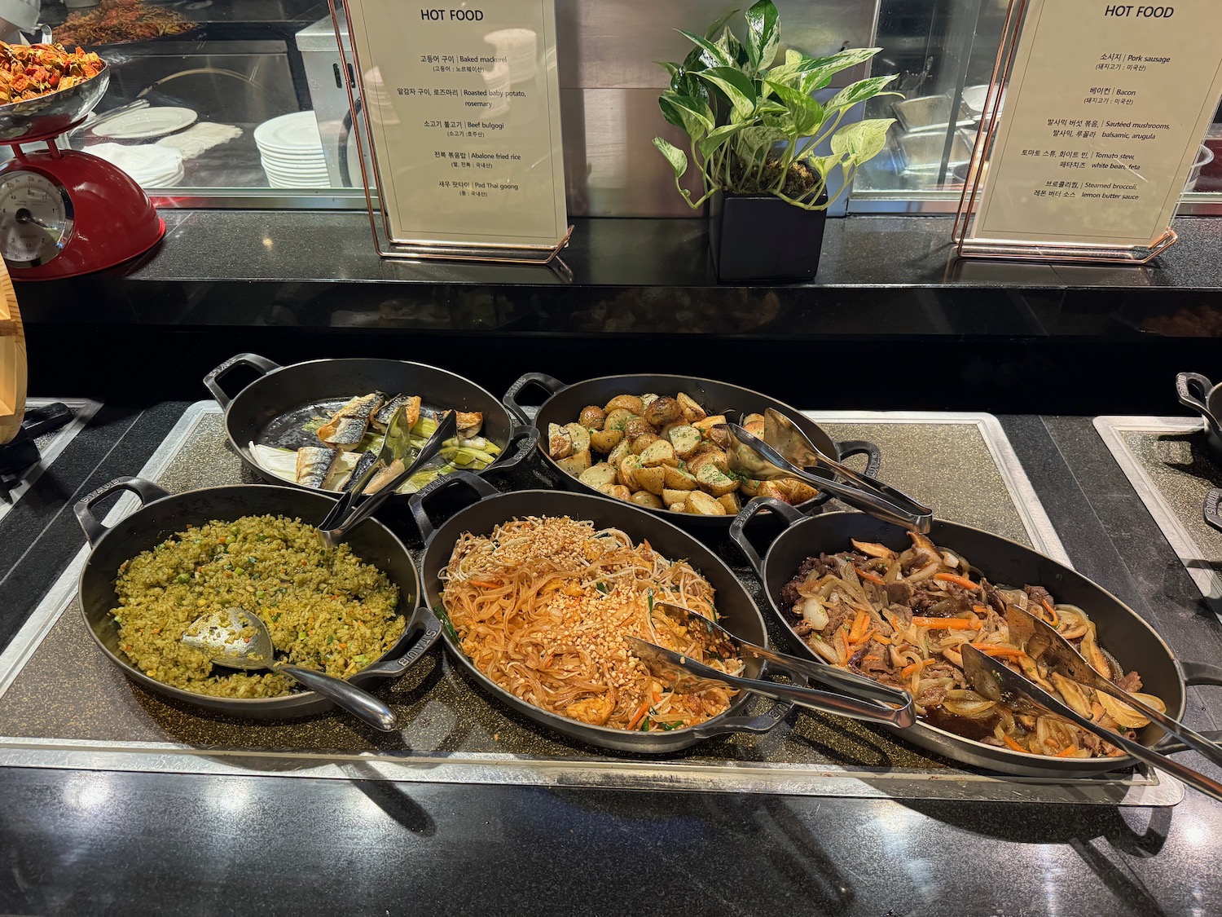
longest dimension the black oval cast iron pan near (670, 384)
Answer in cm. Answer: 44.3
